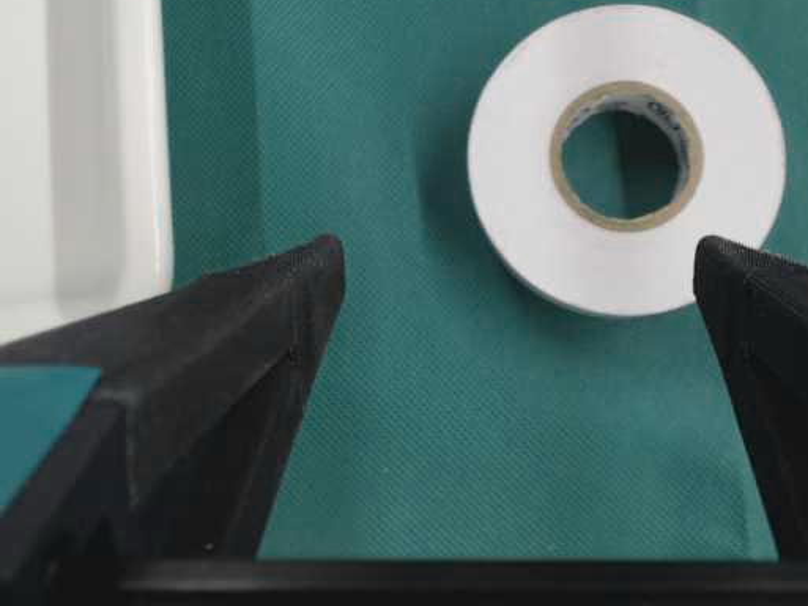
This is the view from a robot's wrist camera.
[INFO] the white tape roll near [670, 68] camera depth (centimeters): 24.1
